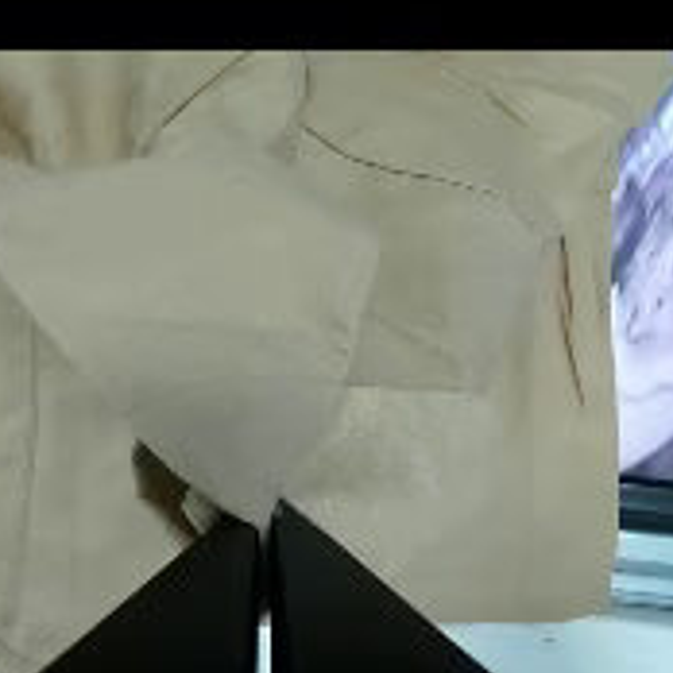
> Please report the distance between the lens and point (624,636). Roughly is fine.
Roughly 437 mm.
> Range to point (1,508)? Roughly is fine.
Roughly 413 mm.
> Where along the depth axis is point (29,609), counting from the camera? Roughly is fine.
Roughly 426 mm.
> What's the distance from my viewpoint to point (636,431)? Roughly is fine.
Roughly 410 mm.
> Find the distance between point (651,601) and point (1,508). Roughly is fine.
Roughly 317 mm.
